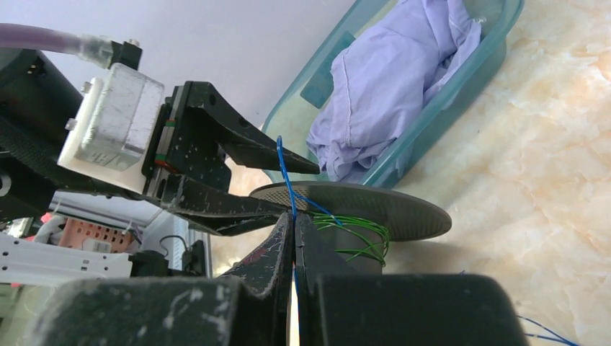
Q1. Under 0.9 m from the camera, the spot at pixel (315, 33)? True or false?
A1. true

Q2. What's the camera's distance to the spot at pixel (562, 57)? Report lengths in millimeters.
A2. 331 mm

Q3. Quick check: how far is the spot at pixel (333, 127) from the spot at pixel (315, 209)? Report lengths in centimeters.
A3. 16.8 cm

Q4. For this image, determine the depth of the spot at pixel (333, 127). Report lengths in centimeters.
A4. 40.9 cm

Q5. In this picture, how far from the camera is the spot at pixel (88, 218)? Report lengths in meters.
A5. 0.818 m

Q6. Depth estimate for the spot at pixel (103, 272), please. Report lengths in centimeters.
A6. 48.2 cm

